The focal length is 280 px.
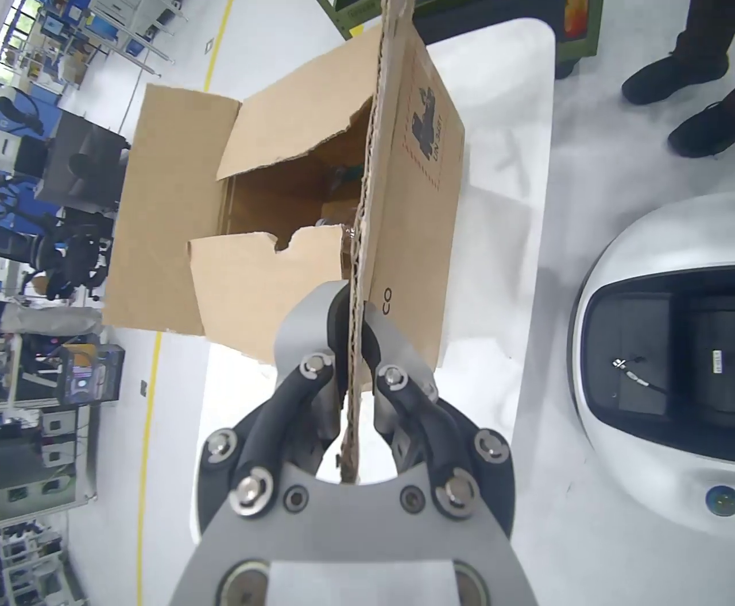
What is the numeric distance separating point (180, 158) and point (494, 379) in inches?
18.27

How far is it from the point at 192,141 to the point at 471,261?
1.249 ft

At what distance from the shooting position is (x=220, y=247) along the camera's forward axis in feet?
0.933

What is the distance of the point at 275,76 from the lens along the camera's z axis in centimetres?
158.5

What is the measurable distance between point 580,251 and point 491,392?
0.707m

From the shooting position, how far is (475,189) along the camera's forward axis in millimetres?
345

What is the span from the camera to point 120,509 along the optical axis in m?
2.167

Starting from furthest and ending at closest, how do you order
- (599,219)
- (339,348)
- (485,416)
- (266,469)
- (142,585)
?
1. (142,585)
2. (599,219)
3. (485,416)
4. (339,348)
5. (266,469)

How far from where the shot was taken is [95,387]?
2.203 meters

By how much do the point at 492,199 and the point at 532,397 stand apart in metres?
0.697

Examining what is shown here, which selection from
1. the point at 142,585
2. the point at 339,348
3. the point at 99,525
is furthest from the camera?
the point at 99,525

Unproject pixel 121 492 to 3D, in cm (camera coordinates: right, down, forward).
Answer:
(-203.2, 160.5, 217.3)

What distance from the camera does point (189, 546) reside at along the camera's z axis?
5.249 ft

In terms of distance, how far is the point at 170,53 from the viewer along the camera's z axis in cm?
248.8

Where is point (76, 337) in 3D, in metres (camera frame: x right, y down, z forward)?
(-2.621, 0.295, 2.389)

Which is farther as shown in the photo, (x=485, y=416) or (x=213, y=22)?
(x=213, y=22)

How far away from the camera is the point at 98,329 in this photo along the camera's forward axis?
251.3 cm

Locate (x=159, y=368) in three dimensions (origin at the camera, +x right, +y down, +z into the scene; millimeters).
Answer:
(-1464, 467, 1964)

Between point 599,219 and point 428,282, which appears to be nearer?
point 428,282

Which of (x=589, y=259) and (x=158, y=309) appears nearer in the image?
(x=158, y=309)

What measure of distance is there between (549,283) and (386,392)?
0.905 meters

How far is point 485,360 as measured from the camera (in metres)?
0.319

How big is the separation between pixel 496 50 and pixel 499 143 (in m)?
0.137
